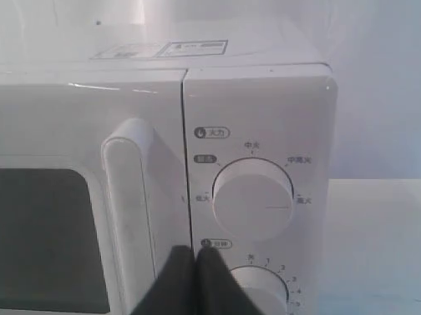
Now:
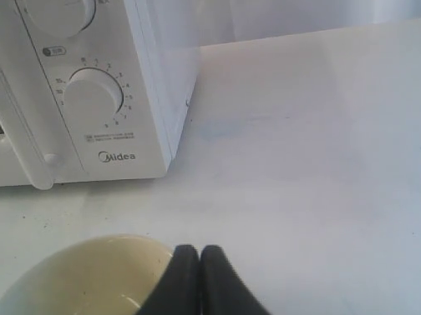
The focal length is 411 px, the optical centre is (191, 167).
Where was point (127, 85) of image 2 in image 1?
[298, 291]
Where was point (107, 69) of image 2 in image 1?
[278, 271]
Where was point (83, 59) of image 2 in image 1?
[250, 256]
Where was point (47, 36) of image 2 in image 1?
[215, 229]
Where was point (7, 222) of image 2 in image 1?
out of view
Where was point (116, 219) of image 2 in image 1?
out of view
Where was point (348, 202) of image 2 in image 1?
out of view
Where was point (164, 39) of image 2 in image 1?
hidden
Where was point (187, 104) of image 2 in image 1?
hidden
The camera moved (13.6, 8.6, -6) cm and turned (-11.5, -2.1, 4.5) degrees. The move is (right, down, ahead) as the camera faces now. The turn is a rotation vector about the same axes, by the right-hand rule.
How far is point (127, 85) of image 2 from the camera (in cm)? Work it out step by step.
Same point in image 1: (298, 291)
Lens distortion: small
Without the rotation = (298, 291) rotated by (11.5, 2.1, -4.5) degrees = (316, 197)
Disparity in x = 316 − 127 = 189 px
Pixels from centre = 316 − 191 = 125 px
Depth = (focal length × move right − pixels from centre × move ahead) ÷ disparity = (411 × 13.6 − 125 × (-6)) ÷ 189 = (5589.6 − (-750)) ÷ 189 = 6339.6 ÷ 189 = 33.5 cm
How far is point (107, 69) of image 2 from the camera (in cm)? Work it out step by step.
Same point in image 1: (278, 271)
Lens distortion: small
Without the rotation = (278, 271) rotated by (11.5, 2.1, -4.5) degrees = (296, 179)
Disparity in x = 296 − 107 = 189 px
Pixels from centre = 296 − 191 = 105 px
Depth = (focal length × move right − pixels from centre × move ahead) ÷ disparity = (411 × 13.6 − 105 × (-6)) ÷ 189 = (5589.6 − (-630)) ÷ 189 = 6219.6 ÷ 189 = 32.9 cm
